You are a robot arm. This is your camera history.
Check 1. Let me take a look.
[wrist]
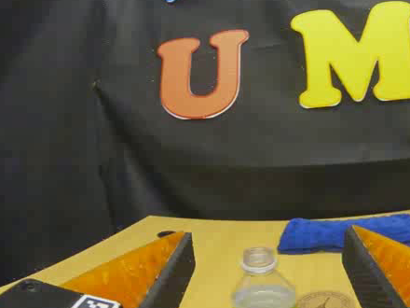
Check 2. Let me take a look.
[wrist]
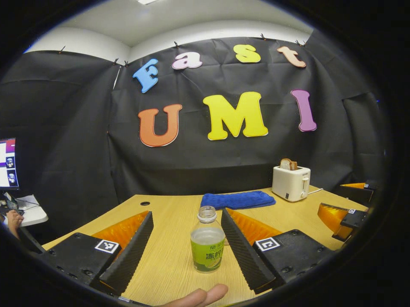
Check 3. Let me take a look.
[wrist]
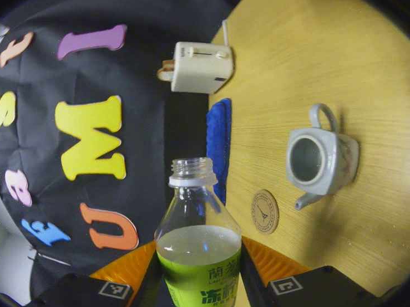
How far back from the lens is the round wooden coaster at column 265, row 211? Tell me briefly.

Roughly 28.9 cm.

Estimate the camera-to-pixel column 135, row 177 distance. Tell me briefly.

Approximately 61.3 cm.

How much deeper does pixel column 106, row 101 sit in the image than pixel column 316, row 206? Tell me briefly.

Pixel column 106, row 101 is farther by 34.7 cm.

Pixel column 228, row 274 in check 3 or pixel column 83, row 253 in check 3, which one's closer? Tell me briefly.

Pixel column 228, row 274 in check 3 is closest.

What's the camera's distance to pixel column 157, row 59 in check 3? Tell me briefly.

It's roughly 51.4 cm from the lens.

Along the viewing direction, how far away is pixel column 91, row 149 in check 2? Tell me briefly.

Maybe 66.4 cm.

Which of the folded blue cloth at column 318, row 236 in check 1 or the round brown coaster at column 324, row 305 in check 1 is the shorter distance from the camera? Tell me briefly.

The closer one is the round brown coaster.

